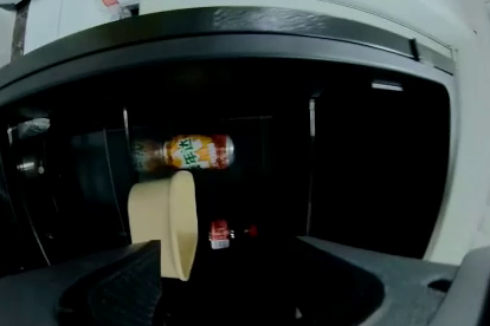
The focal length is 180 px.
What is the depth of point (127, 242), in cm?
40.9
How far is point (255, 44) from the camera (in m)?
0.095
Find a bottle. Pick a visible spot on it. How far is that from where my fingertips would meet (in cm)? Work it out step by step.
Where the fingertips would meet: at (233, 236), depth: about 11.0 cm
Bottle: at (187, 151), depth: about 30.5 cm
Ahead = object depth - fingertip depth = 30.5 - 11.0 = 19.5 cm
Right of the fingertips: about -6.5 cm
Down from the fingertips: about -5.8 cm
Straight-line distance = sqrt(ahead^2 + right^2 + down^2) = sqrt(19.5^2 + (-6.5)^2 + (-5.8)^2) = 21.4 cm
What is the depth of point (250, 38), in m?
0.094
